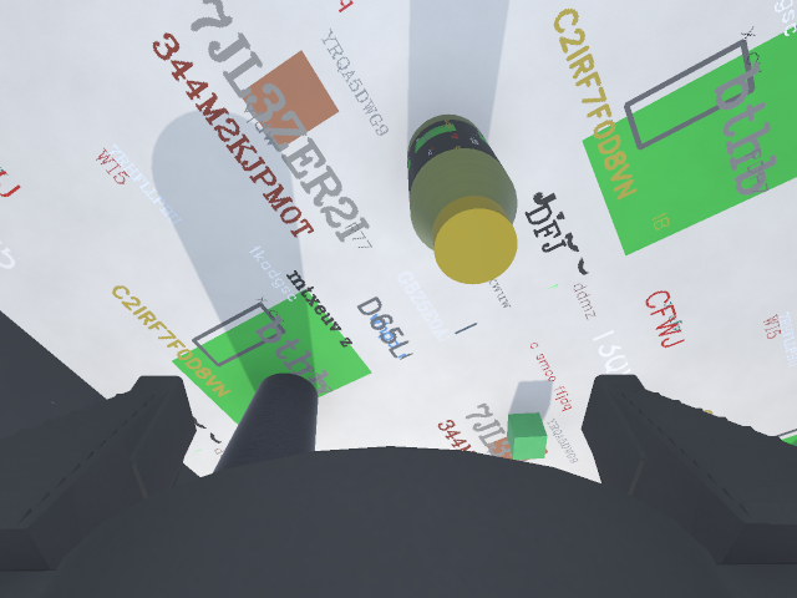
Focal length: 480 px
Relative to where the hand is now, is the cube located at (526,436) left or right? right
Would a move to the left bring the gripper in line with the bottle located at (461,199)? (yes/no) no
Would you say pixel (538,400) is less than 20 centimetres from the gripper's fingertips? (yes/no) no
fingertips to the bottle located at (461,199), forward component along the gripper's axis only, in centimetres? 9.0
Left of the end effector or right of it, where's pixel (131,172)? left
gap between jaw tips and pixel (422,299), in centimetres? 22.8
